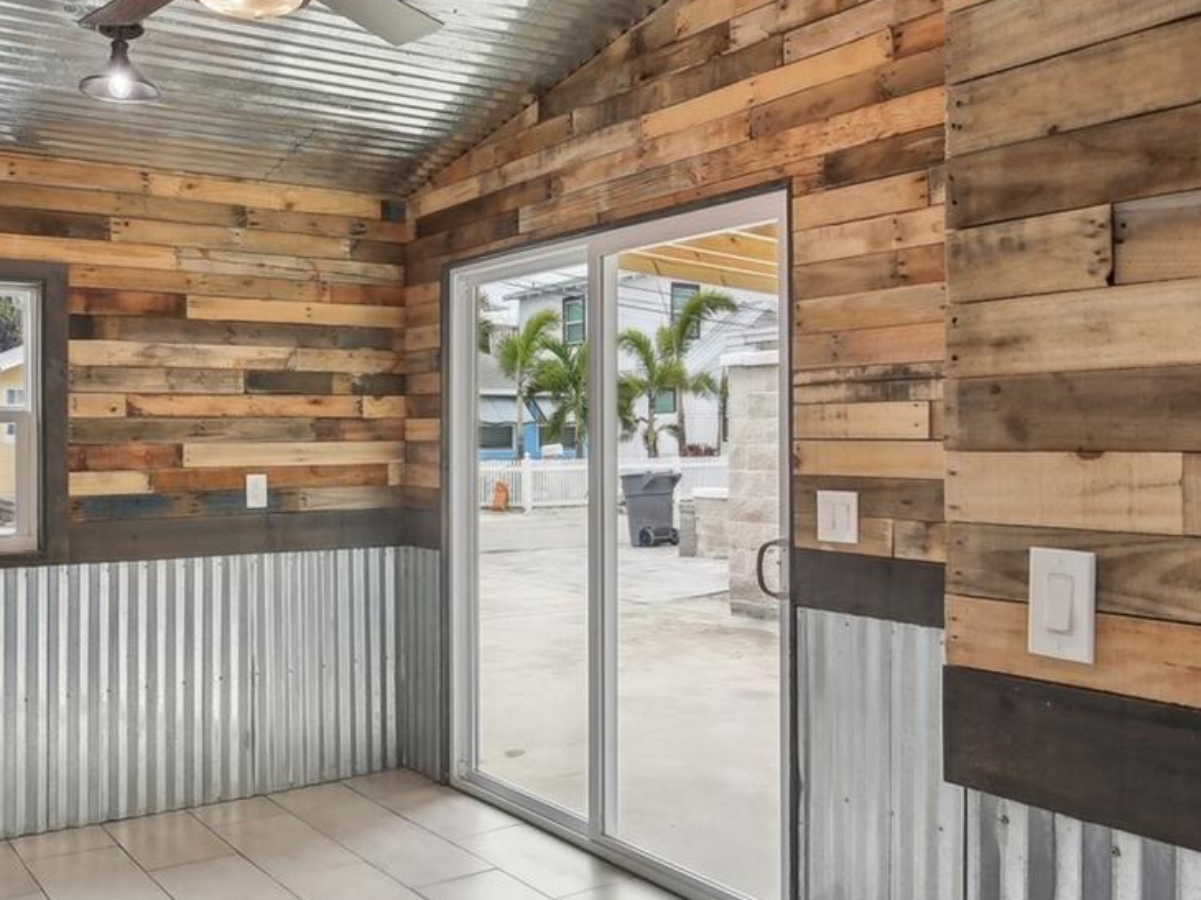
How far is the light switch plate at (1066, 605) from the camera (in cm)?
178.1
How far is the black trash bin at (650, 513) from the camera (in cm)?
451.2
